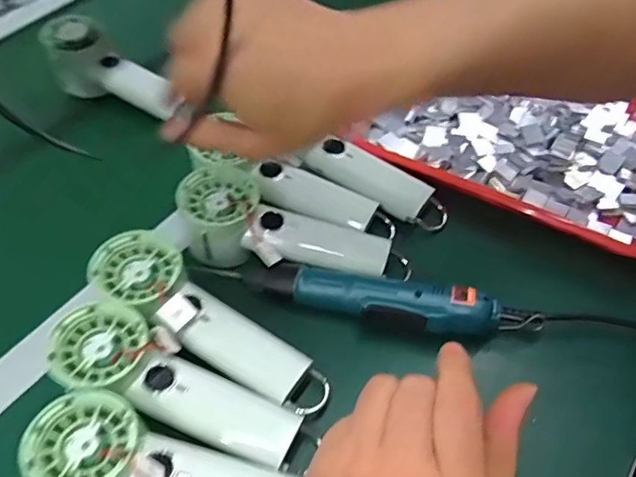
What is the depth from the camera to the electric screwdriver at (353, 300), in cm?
41.4
